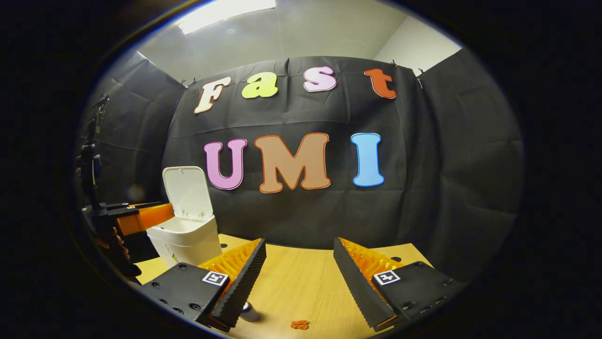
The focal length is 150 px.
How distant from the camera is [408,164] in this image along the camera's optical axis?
62.1 centimetres

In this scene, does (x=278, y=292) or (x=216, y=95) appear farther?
(x=216, y=95)

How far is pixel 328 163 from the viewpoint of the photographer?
0.712m

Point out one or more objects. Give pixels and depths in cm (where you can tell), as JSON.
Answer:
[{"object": "bin", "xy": [186, 239]}, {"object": "wooden table", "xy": [301, 282], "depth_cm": 45.6}, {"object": "can", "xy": [249, 312]}]

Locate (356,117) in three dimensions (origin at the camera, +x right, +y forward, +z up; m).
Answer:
(0.303, 0.673, 0.383)

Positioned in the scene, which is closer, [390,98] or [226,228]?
[390,98]

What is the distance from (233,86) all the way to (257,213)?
0.940m

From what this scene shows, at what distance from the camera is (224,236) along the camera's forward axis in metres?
0.837

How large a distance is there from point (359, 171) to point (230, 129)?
0.752 m

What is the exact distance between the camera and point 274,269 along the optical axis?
1.773 ft

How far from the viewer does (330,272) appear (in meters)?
0.507

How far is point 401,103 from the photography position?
612 millimetres

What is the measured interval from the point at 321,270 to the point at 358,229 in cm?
29.5

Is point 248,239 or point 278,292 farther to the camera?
point 248,239

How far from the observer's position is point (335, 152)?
0.703 metres

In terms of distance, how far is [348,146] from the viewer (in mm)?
689

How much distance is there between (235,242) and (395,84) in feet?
4.766

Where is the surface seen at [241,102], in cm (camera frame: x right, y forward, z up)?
(-33.7, 78.7, 56.9)
